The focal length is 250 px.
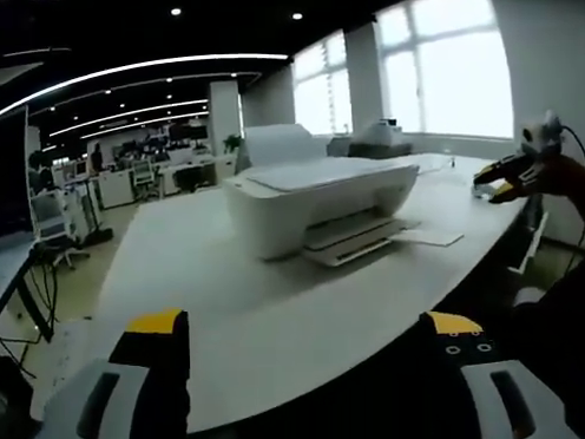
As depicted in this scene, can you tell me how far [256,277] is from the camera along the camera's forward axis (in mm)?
432

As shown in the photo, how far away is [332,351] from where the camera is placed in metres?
0.259

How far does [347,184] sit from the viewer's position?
17.40 inches

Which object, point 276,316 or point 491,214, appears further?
point 491,214

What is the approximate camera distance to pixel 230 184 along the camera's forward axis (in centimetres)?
51.4

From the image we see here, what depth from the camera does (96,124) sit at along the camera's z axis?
4.364 metres

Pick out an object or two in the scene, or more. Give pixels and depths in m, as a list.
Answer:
- table (252, 305): 0.359 m

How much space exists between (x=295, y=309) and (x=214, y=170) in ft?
11.154

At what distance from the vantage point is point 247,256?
0.512 m

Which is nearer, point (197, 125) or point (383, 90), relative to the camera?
point (383, 90)

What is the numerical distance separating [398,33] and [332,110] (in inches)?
70.16

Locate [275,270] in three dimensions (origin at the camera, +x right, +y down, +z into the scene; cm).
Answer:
(-3.1, 9.4, 45.0)

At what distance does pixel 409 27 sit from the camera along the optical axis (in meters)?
2.087

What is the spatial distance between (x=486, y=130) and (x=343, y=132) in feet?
7.557

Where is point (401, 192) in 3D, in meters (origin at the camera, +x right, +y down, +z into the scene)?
(0.261, -0.061, 0.555)

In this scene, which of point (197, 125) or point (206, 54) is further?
point (197, 125)

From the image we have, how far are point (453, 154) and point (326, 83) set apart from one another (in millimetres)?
2536

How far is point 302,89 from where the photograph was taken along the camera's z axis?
4381mm
